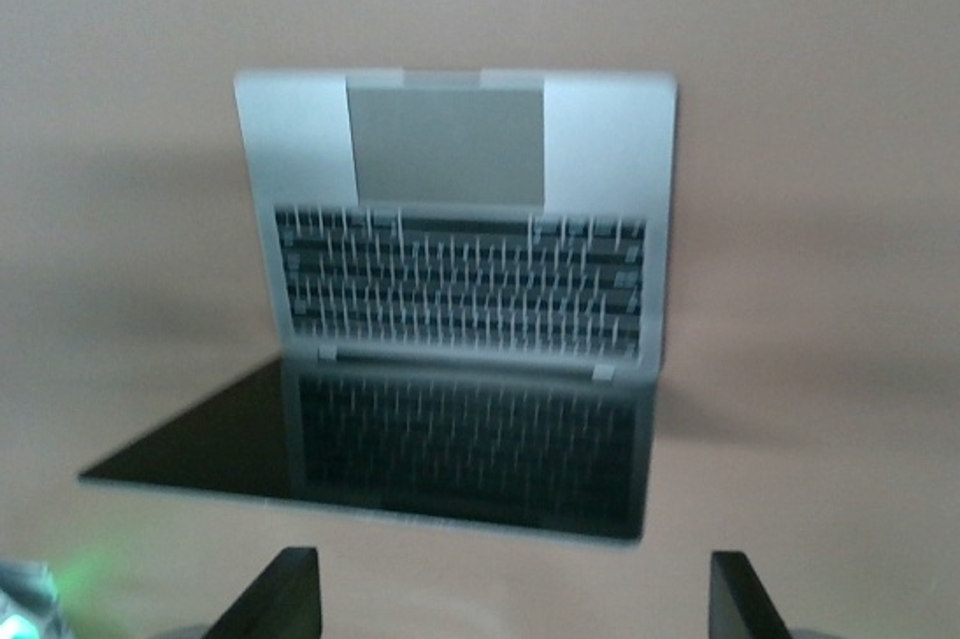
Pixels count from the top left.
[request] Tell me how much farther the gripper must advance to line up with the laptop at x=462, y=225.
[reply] Around 0.328 m forward.
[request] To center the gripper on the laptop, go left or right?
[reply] Left, I think.
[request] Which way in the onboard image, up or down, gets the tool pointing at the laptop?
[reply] Shift up.
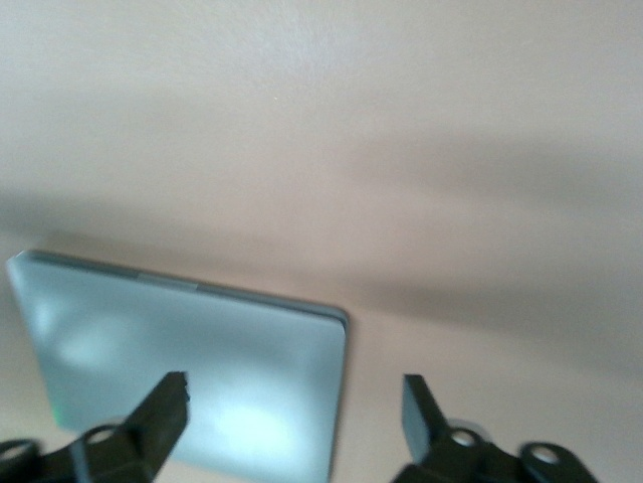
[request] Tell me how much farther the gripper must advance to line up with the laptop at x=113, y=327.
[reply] Around 0.185 m forward.
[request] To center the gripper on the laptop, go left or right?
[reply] Left, I think.
